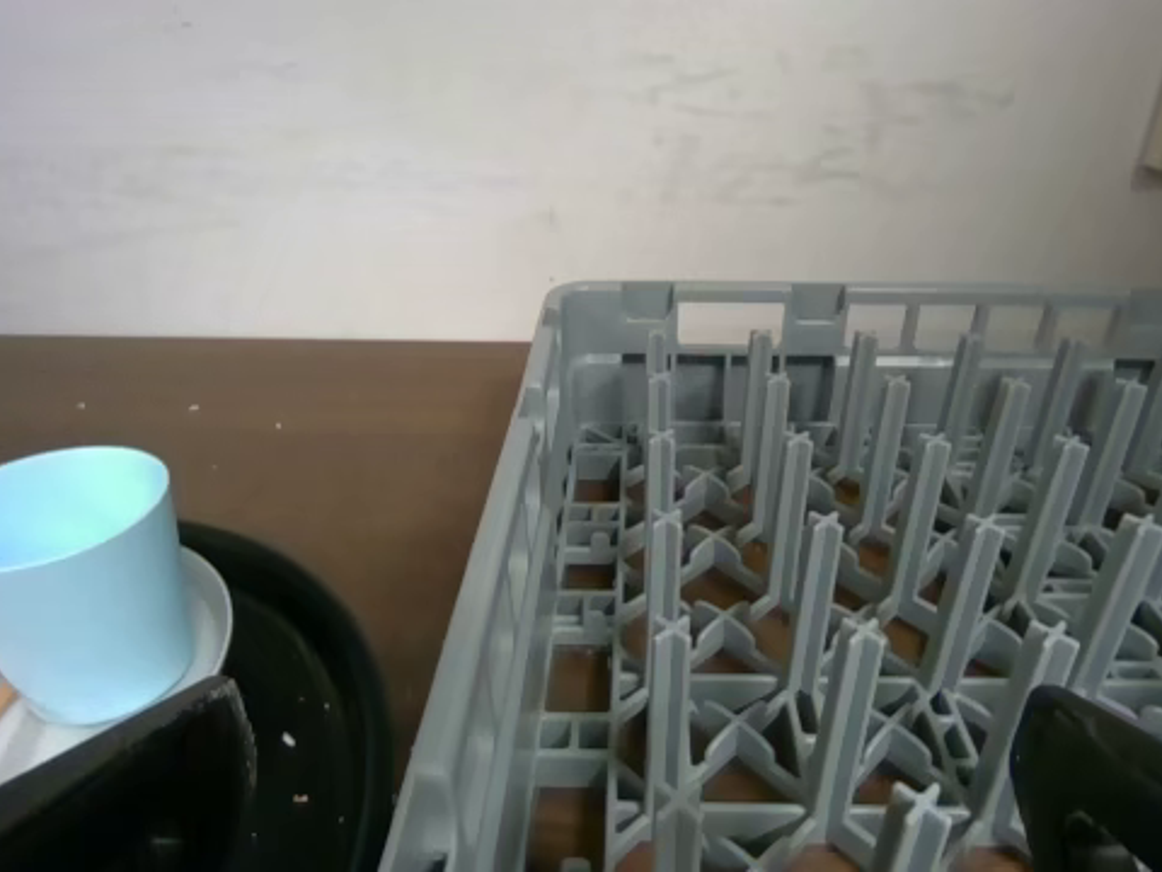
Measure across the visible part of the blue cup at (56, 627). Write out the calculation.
Actual size ≈ 10.0 cm
Edges: (31, 457), (71, 723)
Size in the image = √((71 - 31)² + (723 - 457)²) = 269 px
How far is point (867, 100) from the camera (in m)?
0.536
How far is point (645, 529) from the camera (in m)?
0.387
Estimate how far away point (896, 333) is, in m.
0.484
